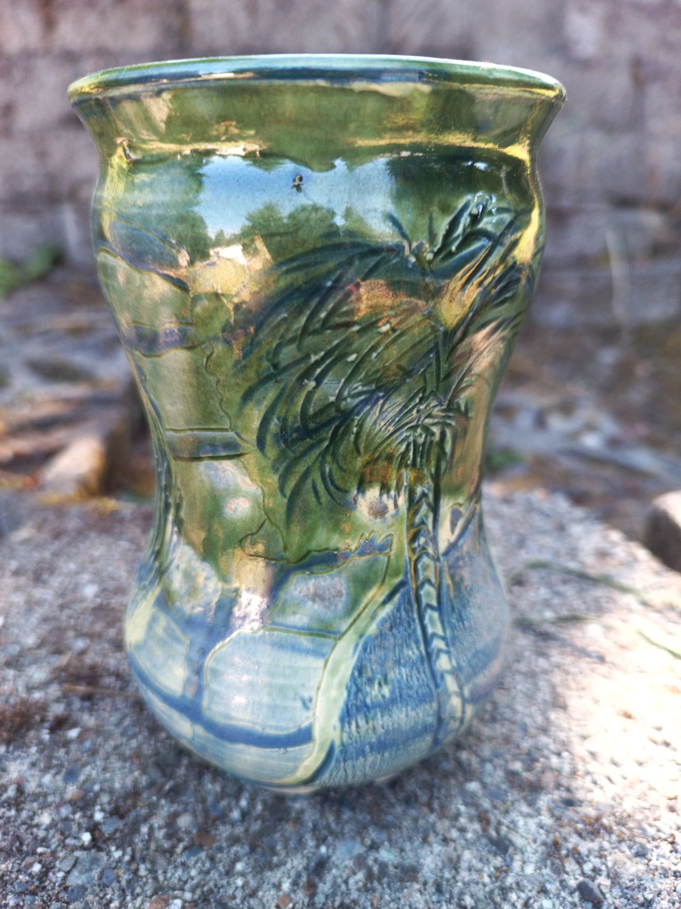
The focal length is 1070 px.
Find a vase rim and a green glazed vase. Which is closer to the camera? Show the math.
Vase rim: pixel (315, 72), depth: about 22.4 cm
Green glazed vase: pixel (315, 388), depth: about 25.5 cm
Compare the depths: 22.4 < 25.5
Closer: vase rim
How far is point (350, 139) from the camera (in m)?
0.23
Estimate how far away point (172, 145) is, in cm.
24.2
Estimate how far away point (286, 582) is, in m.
0.28
